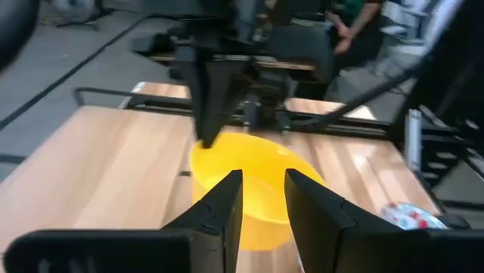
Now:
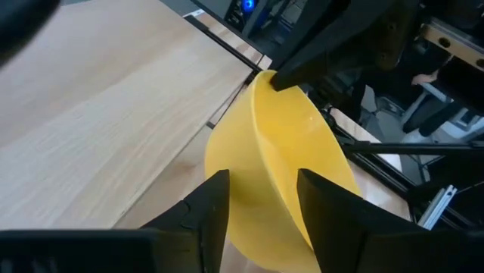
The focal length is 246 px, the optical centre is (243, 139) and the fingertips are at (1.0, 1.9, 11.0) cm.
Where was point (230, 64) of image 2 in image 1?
[176, 122]
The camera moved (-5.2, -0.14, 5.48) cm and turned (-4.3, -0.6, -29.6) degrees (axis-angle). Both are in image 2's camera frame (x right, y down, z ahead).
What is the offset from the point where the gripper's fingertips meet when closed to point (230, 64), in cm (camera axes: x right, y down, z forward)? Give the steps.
Same point in image 1: (176, 122)
Lens distortion: small
With the camera's turn undone = (176, 122) rotated by (4.3, 0.6, 29.6) degrees = (200, 74)
Disparity in x = 200 − 230 = -30 px
Pixels from centre = 200 − 243 = -43 px
Depth = (focal length × move right − pixels from centre × move ahead) / disparity = (246 × (-5.2) − (-43) × 5.48) / (-30) = (-1279.2 − (-235.64)) / (-30) = -1043.56 / (-30) = 34.8 cm
Right of the camera = (x − centre x) × depth / focal length = (230 − 243) × 34.8 / 246 = -1.8 cm
Down from the camera = (y − centre y) × depth / focal length = (64 − 139) × 34.8 / 246 = -10.6 cm
Offset = (right, down, depth) − fingertips = (-1.8, -10.6, 34.8) − (1.0, 1.9, 11.0) = (-2.8, -12.5, 23.8) cm
Between the fingers? no
